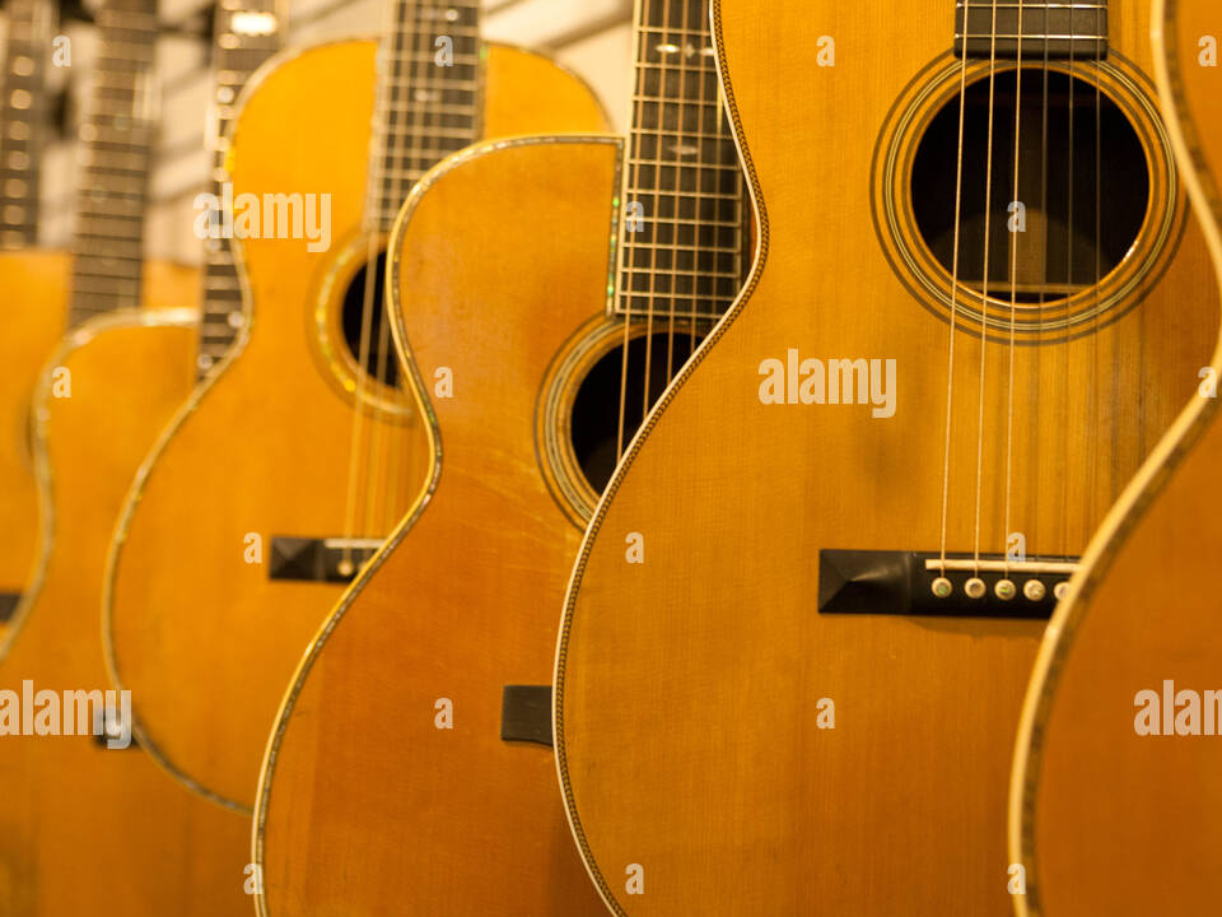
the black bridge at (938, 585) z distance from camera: 80.2 cm
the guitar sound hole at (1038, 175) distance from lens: 85.5 cm
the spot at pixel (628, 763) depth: 79.4 cm
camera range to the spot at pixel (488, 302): 95.4 cm
